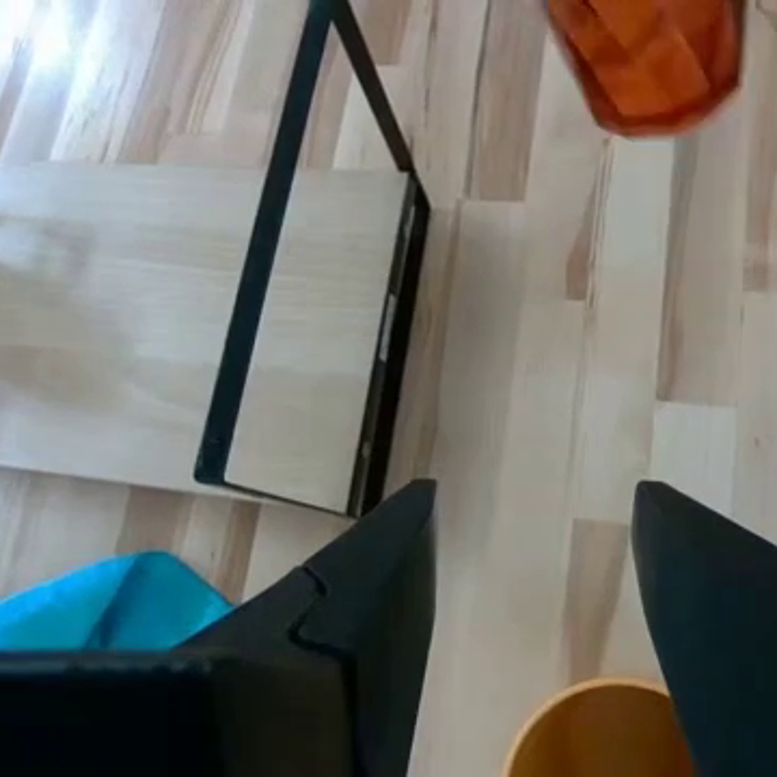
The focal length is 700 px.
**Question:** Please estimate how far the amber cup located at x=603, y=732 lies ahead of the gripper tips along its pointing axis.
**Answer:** 156 millimeters

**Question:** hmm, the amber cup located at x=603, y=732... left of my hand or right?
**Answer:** right

